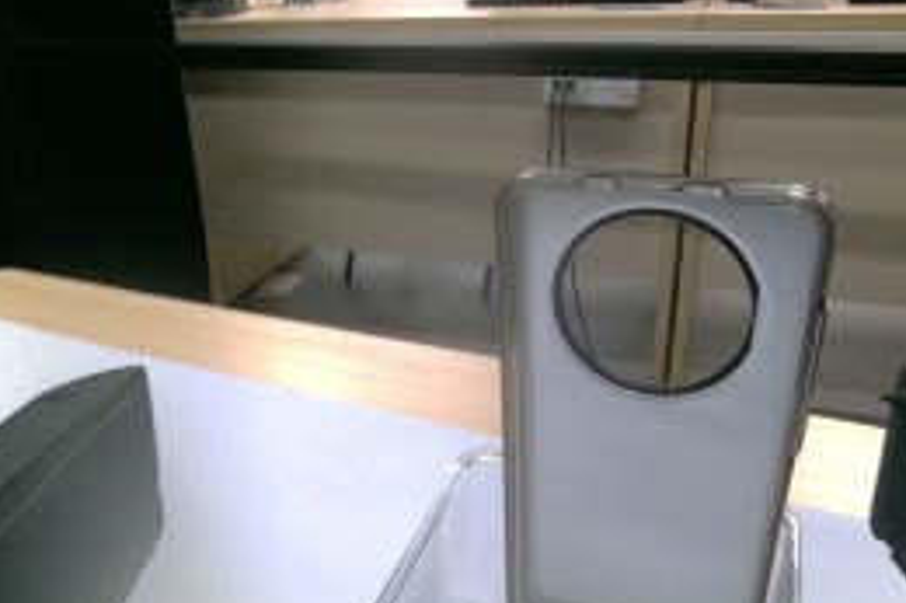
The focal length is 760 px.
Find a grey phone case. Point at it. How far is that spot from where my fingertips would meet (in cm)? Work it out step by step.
Where the fingertips would meet: at (504, 401), depth ≈ 11.2 cm
Grey phone case: at (649, 472), depth ≈ 21.5 cm
Forward = object depth - fingertip depth = 21.5 - 11.2 = 10.3 cm
Right of the fingertips ≈ 5.0 cm
Down from the fingertips ≈ 2.8 cm
Distance = sqrt(forward^2 + right^2 + down^2) = sqrt(10.3^2 + 5.0^2 + 2.8^2) = 11.8 cm
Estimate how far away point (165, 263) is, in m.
1.430
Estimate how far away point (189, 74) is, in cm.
160.5
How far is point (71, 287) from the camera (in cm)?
60.2
